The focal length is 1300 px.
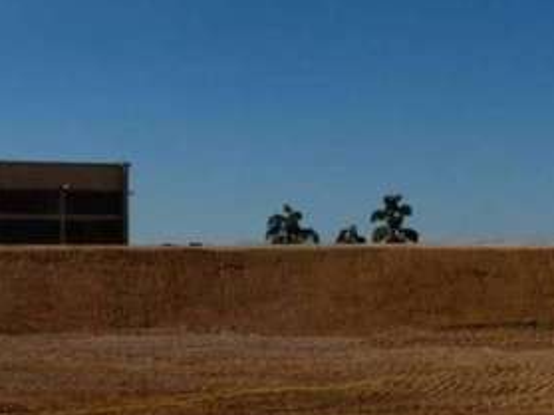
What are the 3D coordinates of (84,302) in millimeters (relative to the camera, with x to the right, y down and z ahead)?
(-5586, 2770, 37451)

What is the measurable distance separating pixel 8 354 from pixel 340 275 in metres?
15.1

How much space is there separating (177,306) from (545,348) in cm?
1092

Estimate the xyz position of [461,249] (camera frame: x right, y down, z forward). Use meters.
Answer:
(6.33, 1.45, 45.65)

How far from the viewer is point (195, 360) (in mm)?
27236

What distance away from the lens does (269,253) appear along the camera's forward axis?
44.0 metres

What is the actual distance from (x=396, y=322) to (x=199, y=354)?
374 inches

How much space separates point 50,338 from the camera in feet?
107

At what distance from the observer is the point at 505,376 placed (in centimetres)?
2556

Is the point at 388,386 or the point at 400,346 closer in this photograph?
the point at 388,386

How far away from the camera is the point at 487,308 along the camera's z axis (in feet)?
126

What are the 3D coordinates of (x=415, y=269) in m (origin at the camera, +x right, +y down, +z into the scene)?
(4.39, 1.97, 41.87)

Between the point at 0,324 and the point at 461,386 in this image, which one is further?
the point at 0,324

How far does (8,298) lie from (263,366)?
13186 mm

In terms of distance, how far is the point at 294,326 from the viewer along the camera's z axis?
36.1 metres

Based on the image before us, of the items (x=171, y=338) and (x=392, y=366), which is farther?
(x=171, y=338)

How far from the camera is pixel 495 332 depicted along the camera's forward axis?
35969 millimetres

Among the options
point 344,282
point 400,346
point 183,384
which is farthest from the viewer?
point 344,282

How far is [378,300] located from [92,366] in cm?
1438

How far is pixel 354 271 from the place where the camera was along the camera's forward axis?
4152 centimetres

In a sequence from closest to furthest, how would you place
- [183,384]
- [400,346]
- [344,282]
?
[183,384]
[400,346]
[344,282]

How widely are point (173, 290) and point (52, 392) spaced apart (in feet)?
56.7

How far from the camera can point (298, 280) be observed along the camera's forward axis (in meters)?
40.3
